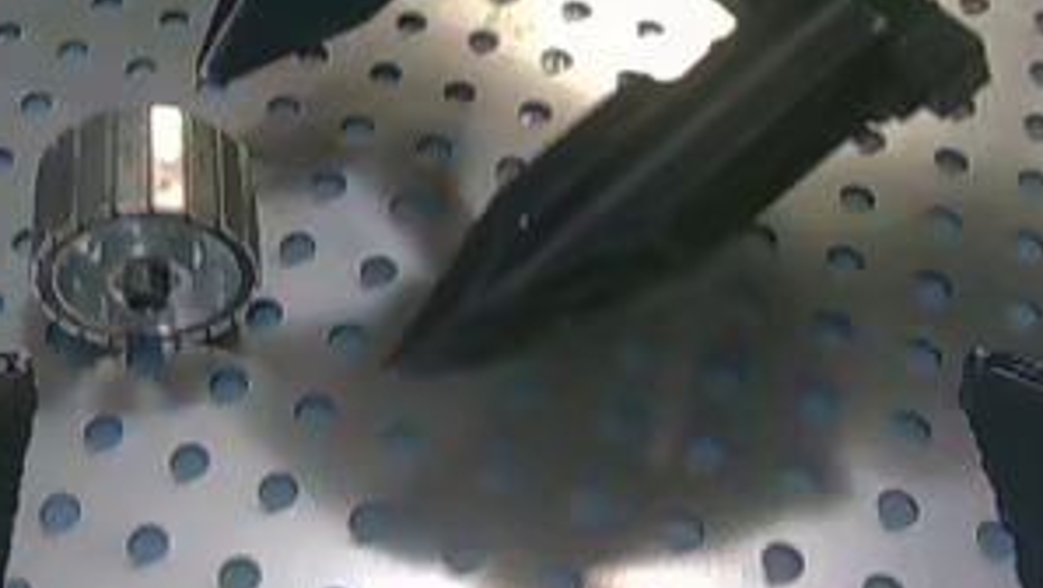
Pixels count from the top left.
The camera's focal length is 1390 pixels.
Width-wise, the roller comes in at 3.3 centimetres.
